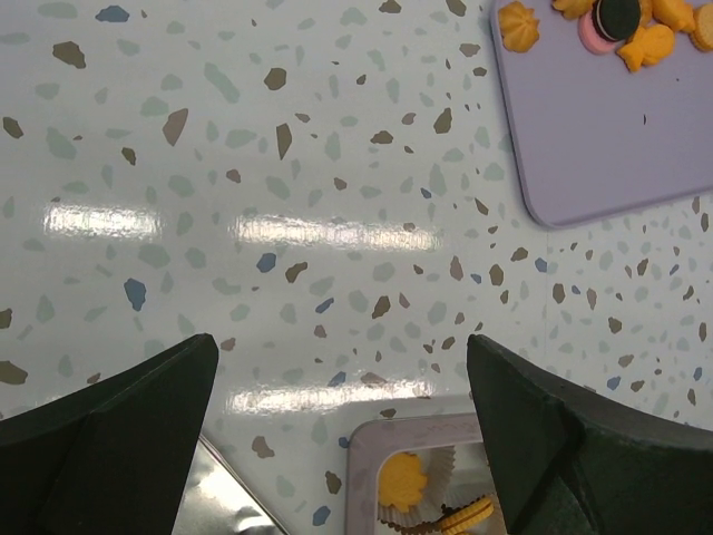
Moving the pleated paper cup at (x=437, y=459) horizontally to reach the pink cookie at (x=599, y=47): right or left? right
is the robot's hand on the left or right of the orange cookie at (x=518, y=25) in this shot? left
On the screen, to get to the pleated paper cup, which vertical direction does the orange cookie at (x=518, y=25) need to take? down
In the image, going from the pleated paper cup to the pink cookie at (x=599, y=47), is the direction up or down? up
